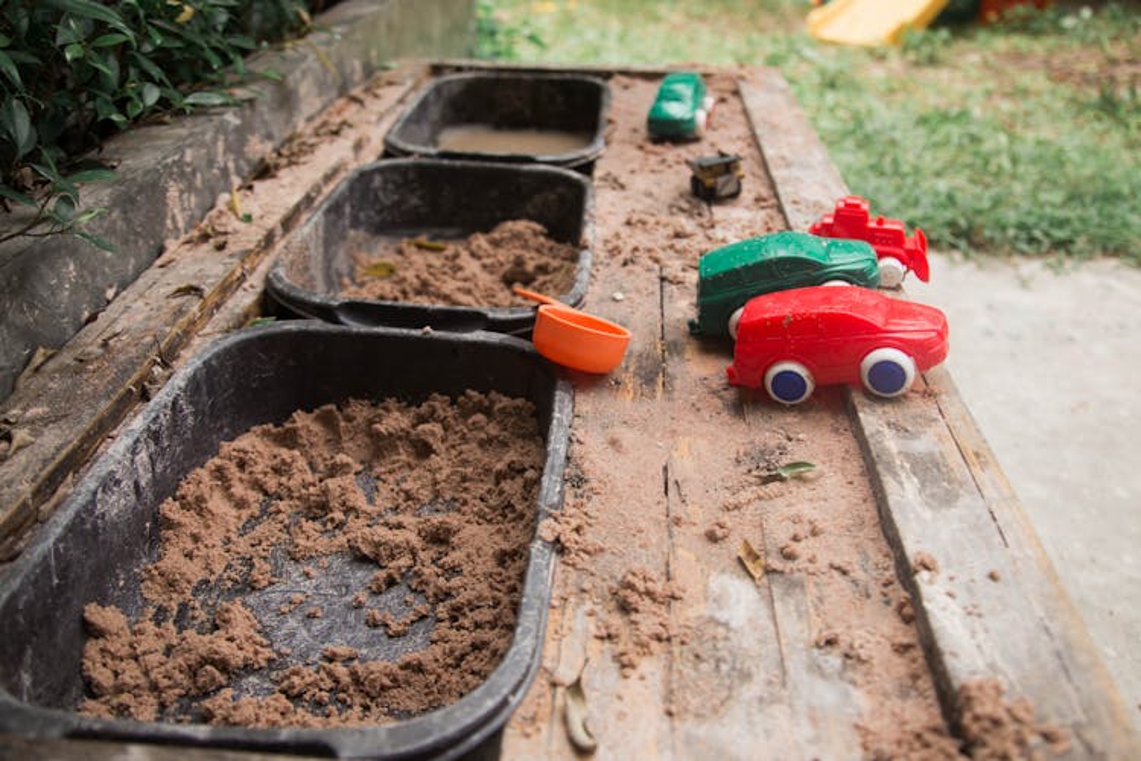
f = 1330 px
In terms of distance to the camera, between the rectangular black tub at (428, 216) and the green toy car at (773, 273) the larger belongs to the rectangular black tub.
The image puts the red toy vehicle at (834, 341) at a depth of 103.0 cm.
Between the surface at (989, 618) and the orange plastic scoop, the one closer to the camera is the surface at (989, 618).
